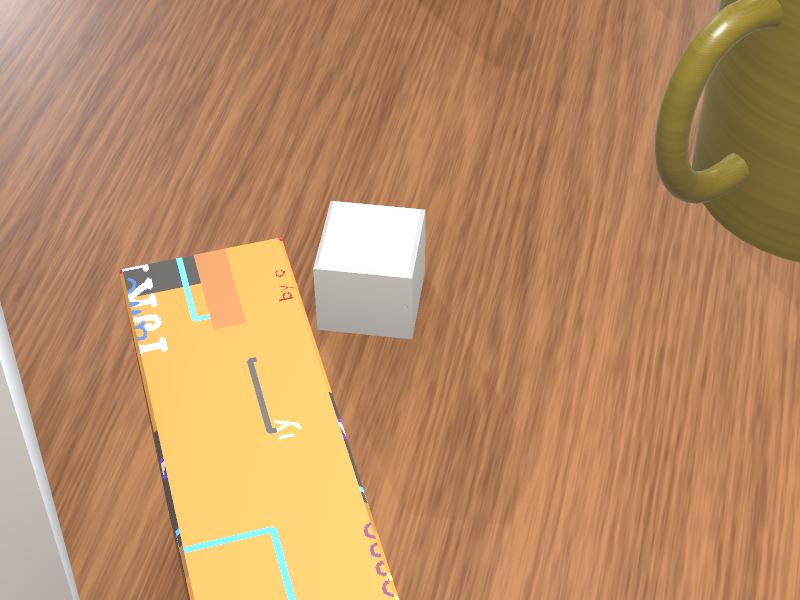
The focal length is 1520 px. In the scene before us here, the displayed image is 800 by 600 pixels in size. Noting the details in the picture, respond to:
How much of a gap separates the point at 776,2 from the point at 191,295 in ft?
0.63

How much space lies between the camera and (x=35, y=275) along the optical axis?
19.14 inches

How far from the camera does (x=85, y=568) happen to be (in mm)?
411

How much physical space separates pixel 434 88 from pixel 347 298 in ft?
0.41

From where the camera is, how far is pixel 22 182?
1.694ft

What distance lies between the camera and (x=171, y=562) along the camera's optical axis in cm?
41.2

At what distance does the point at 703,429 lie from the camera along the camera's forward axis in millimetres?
441

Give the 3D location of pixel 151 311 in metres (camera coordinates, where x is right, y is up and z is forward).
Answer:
(-0.057, -0.003, 0.347)

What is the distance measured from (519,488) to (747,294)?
10.6 cm

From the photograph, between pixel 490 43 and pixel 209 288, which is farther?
pixel 490 43

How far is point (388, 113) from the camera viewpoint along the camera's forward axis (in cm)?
53.9

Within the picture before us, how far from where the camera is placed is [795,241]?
48.2 centimetres

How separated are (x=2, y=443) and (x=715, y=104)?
0.913ft

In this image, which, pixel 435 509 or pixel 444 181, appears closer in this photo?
pixel 435 509

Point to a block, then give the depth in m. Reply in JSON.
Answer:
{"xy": [370, 269], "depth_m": 0.446}

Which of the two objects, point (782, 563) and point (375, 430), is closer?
point (782, 563)

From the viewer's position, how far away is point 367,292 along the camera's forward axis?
45.2 centimetres

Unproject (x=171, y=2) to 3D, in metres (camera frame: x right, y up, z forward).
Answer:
(-0.088, 0.114, 0.586)
